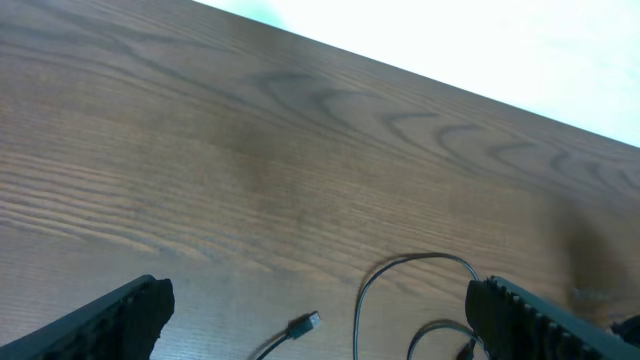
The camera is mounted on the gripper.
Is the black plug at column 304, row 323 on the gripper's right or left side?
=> Left
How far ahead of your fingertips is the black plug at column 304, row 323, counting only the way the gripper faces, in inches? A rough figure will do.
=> 8 inches
